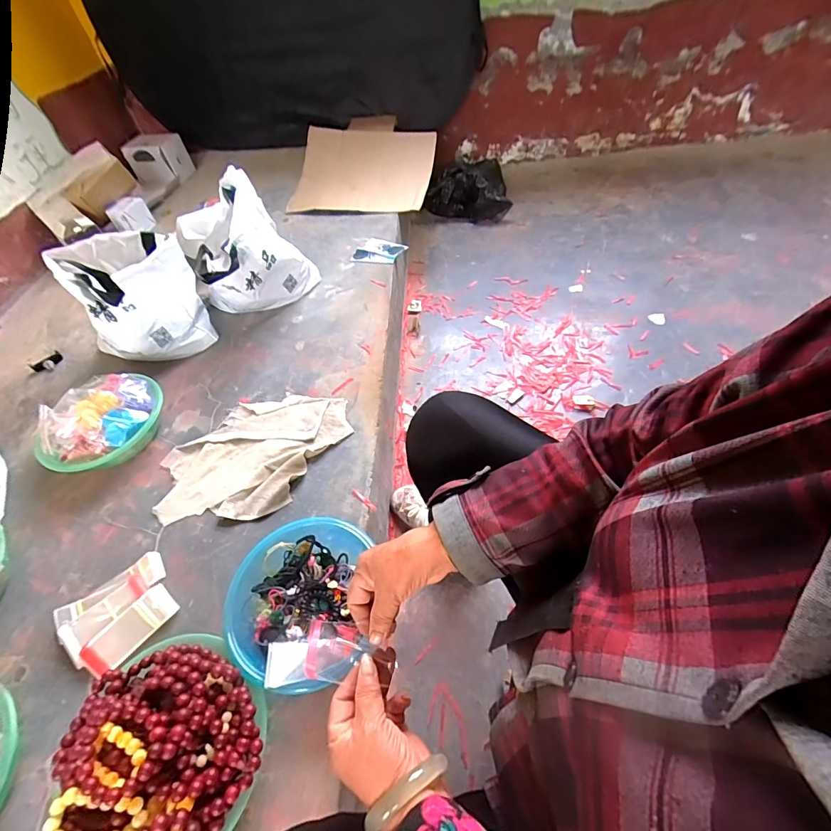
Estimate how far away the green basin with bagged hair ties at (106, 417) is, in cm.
84.4
